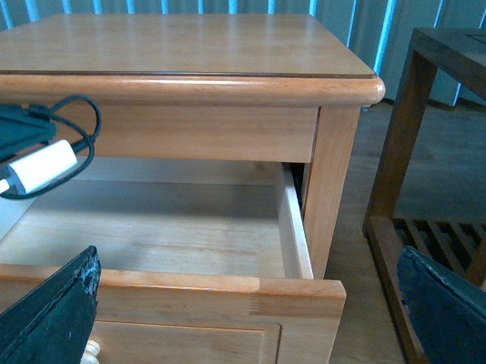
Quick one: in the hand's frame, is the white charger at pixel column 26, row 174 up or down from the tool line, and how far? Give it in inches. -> It's 1.4 inches down.
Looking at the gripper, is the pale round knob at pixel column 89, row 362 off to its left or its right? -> Looks like left.
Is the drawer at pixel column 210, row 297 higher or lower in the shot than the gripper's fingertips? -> The drawer at pixel column 210, row 297 is lower in the shot.
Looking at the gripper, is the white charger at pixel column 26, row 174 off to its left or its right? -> Looks like left.
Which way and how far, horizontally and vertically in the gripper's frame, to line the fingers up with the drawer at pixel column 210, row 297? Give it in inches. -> The gripper should go 0.4 inches left and 4.8 inches down.
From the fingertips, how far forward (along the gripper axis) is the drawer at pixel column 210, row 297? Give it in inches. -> 3.6 inches in the pointing direction.
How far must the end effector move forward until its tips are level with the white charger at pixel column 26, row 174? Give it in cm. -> 10.5 centimeters ahead.
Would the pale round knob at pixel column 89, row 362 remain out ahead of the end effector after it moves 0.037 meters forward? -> Yes
